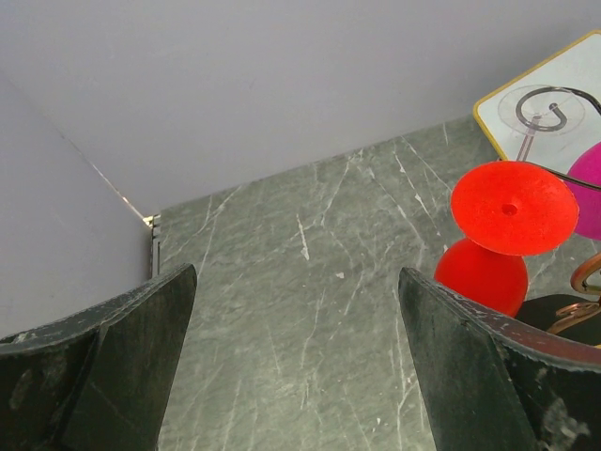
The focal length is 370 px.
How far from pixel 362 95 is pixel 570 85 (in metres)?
0.340

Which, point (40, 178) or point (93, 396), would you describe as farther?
point (40, 178)

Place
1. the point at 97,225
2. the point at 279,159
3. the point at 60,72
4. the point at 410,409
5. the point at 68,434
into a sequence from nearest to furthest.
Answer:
1. the point at 68,434
2. the point at 410,409
3. the point at 60,72
4. the point at 97,225
5. the point at 279,159

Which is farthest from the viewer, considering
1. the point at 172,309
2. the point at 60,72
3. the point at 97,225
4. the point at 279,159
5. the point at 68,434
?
the point at 279,159

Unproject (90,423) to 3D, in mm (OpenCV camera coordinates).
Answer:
(-44, 42, 77)

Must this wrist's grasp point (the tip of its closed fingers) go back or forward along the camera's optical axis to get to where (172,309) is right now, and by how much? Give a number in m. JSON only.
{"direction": "back", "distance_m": 0.026}

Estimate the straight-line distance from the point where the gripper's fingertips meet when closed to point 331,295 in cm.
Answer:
45.9

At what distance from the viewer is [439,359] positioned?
0.346ft

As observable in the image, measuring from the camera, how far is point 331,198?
0.707 metres

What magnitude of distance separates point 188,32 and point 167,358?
1.726 ft

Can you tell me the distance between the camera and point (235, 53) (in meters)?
0.559

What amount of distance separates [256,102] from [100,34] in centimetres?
24.5

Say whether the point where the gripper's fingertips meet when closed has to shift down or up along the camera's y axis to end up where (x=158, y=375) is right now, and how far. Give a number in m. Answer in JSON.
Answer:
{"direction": "down", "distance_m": 0.027}

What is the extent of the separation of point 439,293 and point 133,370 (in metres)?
0.089

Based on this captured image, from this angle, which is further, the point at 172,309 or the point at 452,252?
the point at 452,252

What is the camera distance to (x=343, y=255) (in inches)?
24.97

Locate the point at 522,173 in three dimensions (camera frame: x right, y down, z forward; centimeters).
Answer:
(15.5, -3.8, 25.3)

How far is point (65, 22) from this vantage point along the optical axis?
475mm

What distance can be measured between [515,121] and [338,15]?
365 millimetres

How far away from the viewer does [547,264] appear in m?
0.554

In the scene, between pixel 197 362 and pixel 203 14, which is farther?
pixel 197 362

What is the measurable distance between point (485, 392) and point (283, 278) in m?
0.559

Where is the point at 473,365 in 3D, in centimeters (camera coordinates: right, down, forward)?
(4.0, 3.1, 8.4)

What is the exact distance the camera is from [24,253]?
44.1 cm

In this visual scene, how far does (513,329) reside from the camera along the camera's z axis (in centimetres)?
8.5

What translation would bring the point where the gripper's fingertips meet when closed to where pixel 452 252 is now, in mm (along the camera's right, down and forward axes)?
(136, 3, 181)

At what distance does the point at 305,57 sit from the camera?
1.937 feet
